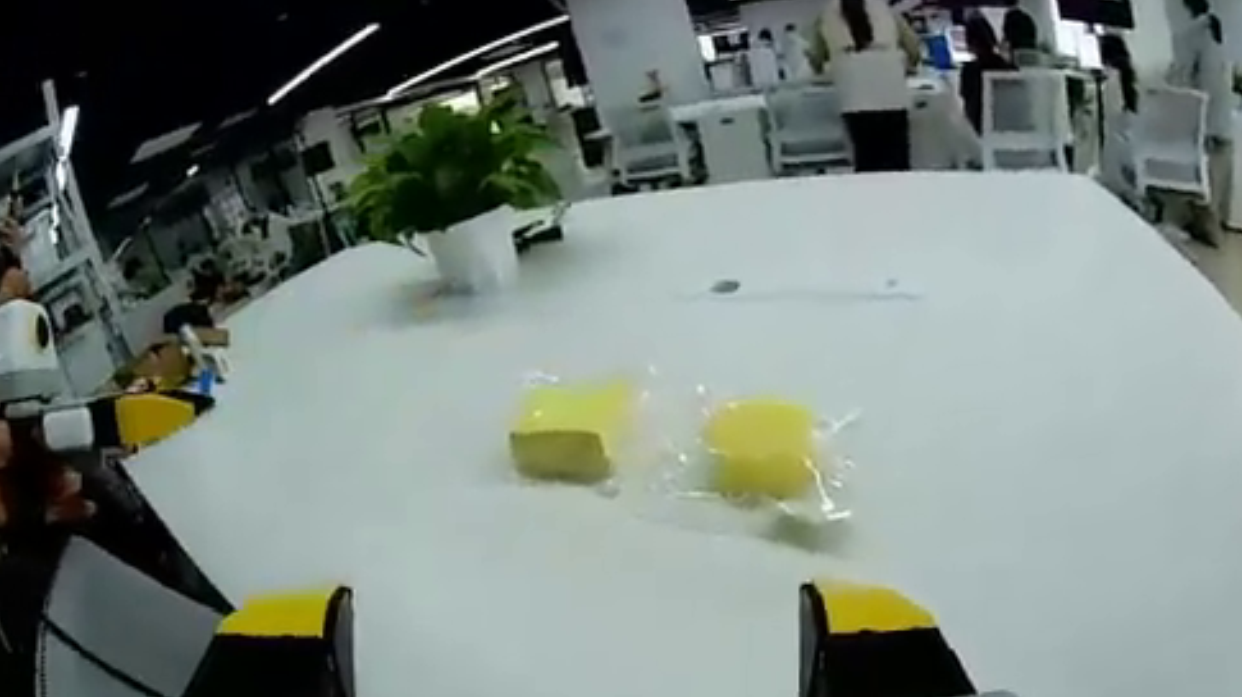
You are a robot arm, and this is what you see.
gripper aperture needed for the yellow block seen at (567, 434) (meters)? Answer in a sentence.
To grasp the yellow block seen at (567, 434), the gripper must open about 0.092 meters.
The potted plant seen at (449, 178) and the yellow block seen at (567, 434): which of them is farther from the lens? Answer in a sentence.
Given the potted plant seen at (449, 178) and the yellow block seen at (567, 434), the farther one from the lens is the potted plant.
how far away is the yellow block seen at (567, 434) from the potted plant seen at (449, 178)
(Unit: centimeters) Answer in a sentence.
distance from the potted plant seen at (449, 178) to the yellow block seen at (567, 434) is roughly 55.8 centimeters
